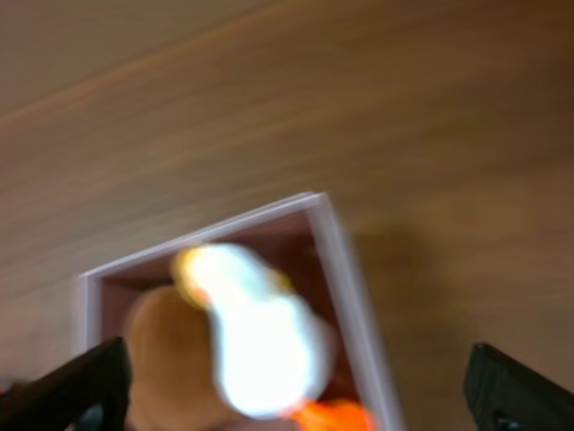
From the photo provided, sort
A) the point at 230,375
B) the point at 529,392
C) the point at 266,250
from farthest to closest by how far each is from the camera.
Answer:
the point at 266,250, the point at 230,375, the point at 529,392

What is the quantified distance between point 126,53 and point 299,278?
0.388 meters

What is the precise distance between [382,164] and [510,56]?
0.483 feet

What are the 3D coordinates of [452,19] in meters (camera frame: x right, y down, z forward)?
(0.158, -0.187, 0.360)

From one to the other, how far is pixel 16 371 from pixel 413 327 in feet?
1.273

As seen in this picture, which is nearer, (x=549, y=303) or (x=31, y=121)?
(x=549, y=303)

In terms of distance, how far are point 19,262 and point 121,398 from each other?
443mm

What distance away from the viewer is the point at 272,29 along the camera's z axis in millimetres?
435

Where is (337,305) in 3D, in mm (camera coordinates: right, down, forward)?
(41, 72, 308)

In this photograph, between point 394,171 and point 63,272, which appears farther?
point 63,272

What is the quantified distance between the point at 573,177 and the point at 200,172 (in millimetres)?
328

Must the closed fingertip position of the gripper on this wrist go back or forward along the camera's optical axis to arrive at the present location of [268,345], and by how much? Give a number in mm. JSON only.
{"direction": "forward", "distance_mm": 149}

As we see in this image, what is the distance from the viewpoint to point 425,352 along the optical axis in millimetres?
277

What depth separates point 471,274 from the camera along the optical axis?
0.283m

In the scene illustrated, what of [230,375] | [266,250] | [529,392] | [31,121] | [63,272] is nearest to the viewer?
[529,392]

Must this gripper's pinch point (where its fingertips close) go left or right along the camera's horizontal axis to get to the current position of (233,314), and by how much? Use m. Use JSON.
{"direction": "left", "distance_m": 0.039}

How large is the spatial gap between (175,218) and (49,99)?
29.3 centimetres

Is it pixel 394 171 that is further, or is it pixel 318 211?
pixel 394 171

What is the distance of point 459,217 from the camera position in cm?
30.0

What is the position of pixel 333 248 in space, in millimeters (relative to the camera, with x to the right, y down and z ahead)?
(29, 20, 240)

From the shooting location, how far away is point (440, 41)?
357mm

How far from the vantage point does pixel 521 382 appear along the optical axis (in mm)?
72

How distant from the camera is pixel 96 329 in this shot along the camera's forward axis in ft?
0.908

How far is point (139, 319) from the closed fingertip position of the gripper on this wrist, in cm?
20.7

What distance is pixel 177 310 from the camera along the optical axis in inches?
10.74

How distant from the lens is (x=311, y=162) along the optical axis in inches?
14.25

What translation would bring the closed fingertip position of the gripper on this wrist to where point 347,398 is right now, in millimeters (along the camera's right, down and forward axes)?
(40, 98, 185)
